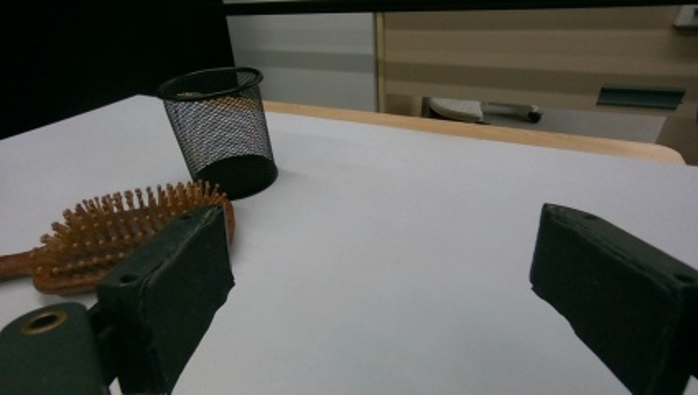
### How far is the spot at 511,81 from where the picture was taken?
approximately 1.312 metres

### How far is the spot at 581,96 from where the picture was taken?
approximately 1.229 metres

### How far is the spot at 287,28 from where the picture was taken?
approximately 1.580 metres

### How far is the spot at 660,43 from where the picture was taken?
approximately 1.061 metres

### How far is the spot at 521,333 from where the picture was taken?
approximately 0.189 metres

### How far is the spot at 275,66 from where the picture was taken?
approximately 1.701 metres

